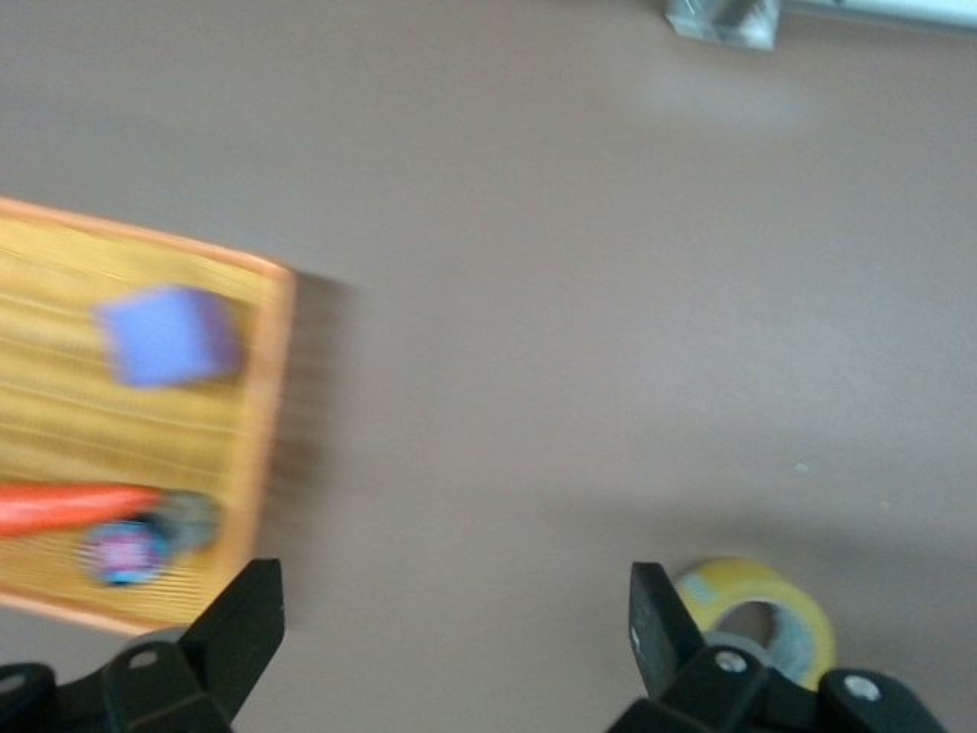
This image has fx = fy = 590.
the light tray at 115,435 lateral side relative to the gripper: left
the light tray at 115,435 approach-axis distance ahead of gripper: 30.8 cm
